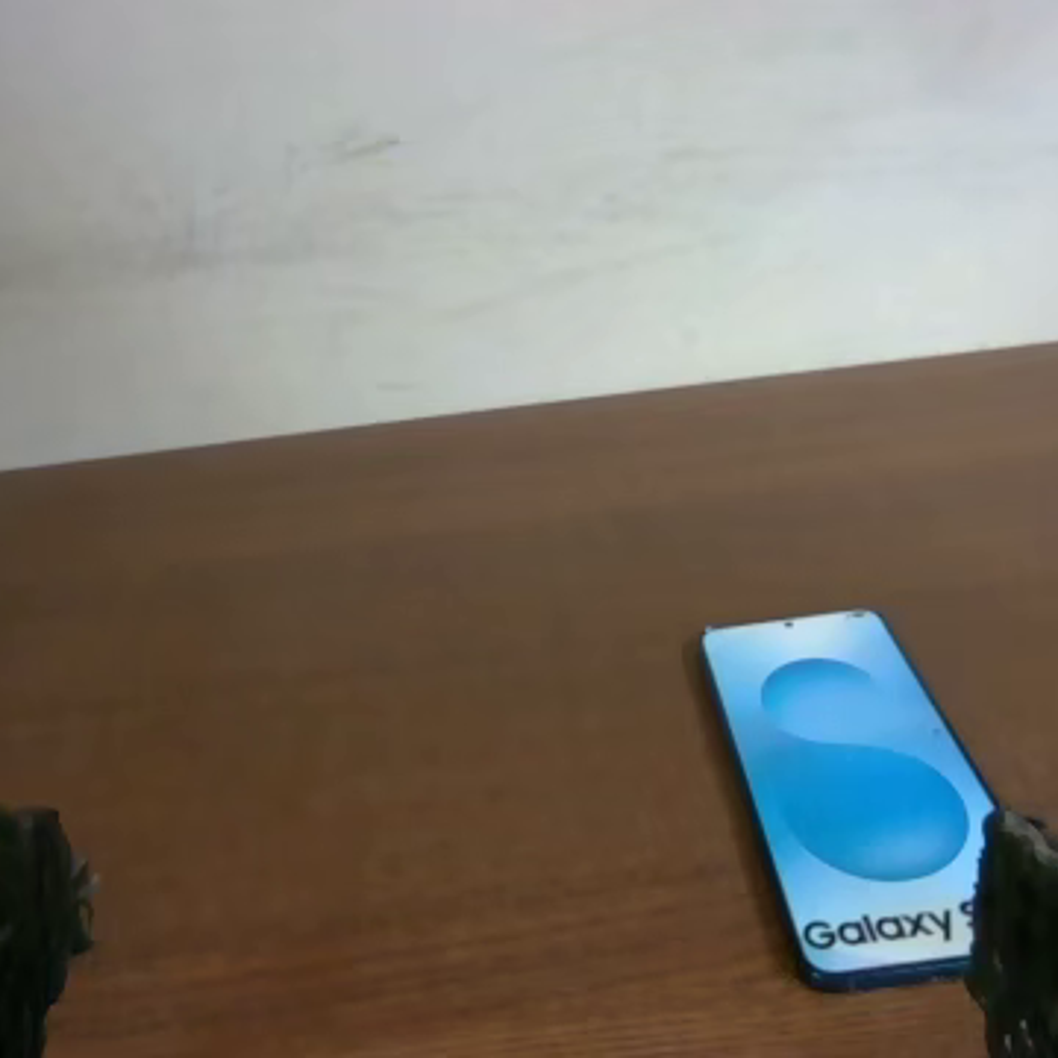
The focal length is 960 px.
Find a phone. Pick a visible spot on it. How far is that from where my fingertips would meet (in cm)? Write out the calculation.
Where the fingertips would meet: at (533, 869), depth ≈ 9.5 cm
Phone: at (871, 797), depth ≈ 31.1 cm
Ahead = object depth - fingertip depth = 31.1 - 9.5 = 21.6 cm
Right of the fingertips ≈ 10.8 cm
Down from the fingertips ≈ 5.3 cm
Total distance = √(ahead² + right² + down²) = √(21.6² + 10.8² + 5.3²) = 24.7 cm
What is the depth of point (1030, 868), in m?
0.088
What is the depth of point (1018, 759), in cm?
32.5
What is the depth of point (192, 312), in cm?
58.3
